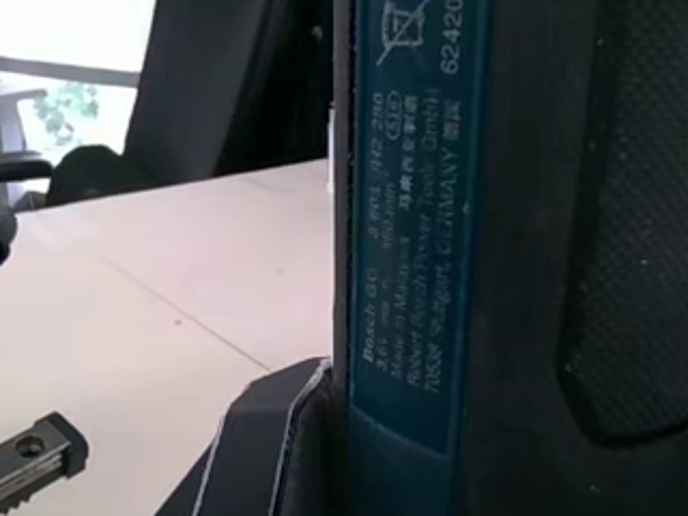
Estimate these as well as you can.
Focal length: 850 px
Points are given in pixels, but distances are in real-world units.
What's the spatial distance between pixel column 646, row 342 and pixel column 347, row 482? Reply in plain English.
Around 30 millimetres, point to point.
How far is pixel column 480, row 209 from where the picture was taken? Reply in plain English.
Looks like 62 millimetres.
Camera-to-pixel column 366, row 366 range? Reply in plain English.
Looks like 71 millimetres.
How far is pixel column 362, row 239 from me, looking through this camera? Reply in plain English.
Roughly 70 millimetres from the viewpoint.
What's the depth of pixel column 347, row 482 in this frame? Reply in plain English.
77 millimetres.
